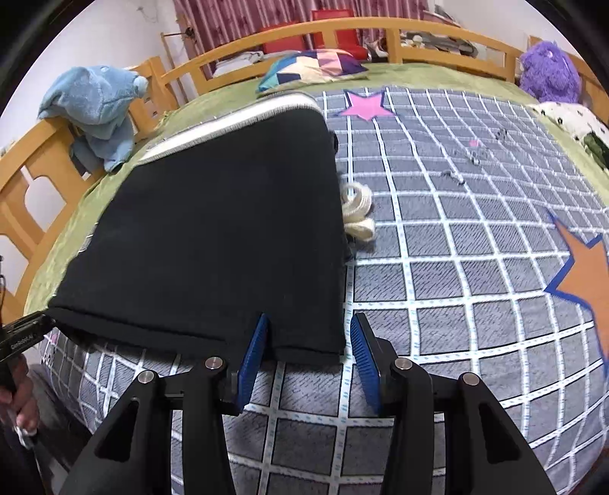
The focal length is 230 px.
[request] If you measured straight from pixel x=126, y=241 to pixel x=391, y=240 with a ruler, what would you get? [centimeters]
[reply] Somewhere around 25cm.
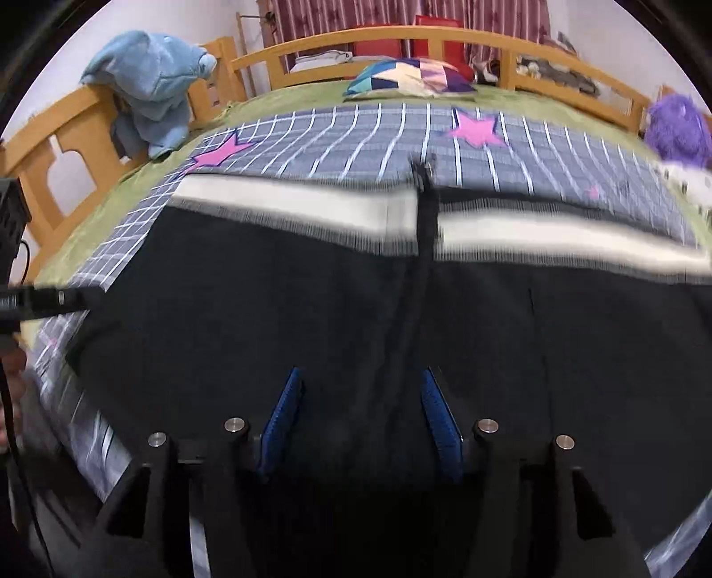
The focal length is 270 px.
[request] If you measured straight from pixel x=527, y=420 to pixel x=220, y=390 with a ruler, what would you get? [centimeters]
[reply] Somewhere around 16cm.
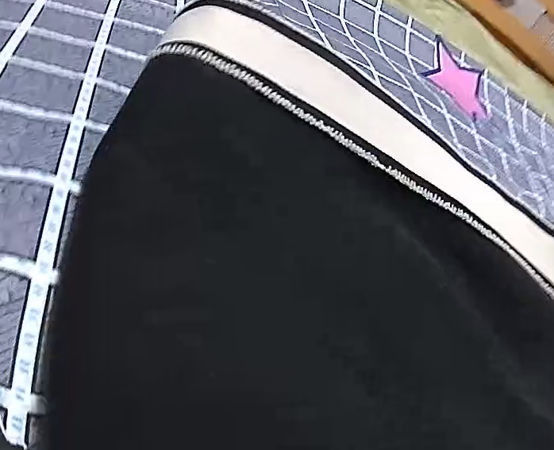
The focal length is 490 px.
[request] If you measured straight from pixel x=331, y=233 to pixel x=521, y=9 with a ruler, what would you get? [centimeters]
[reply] Somewhere around 236cm.
